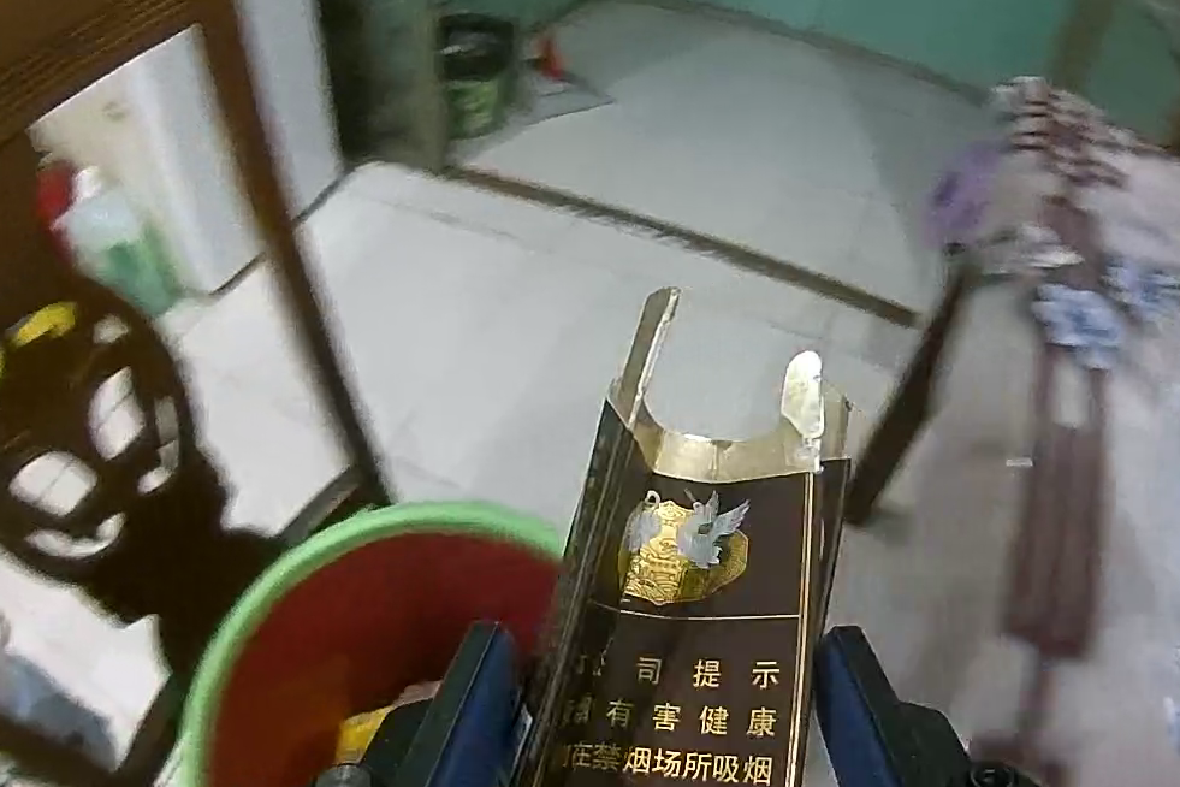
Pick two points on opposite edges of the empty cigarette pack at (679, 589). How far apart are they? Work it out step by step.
Real span ≈ 4.2 cm
Edges: (566, 566), (823, 619)
Span in the image = √((823 − 566)² + (619 − 566)²) = 262 px
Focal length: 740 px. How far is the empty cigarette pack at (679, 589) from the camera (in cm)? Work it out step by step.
Depth = focal length × real span ÷ span in the image = 740 × 4.2 ÷ 262 = 11.9 cm
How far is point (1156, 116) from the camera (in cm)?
98.7
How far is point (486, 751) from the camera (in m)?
0.097
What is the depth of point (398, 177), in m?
1.628
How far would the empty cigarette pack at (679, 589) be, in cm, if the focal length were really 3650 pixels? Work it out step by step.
Depth = focal length × real span ÷ span in the image = 3650 × 4.2 ÷ 262 = 58.5 cm
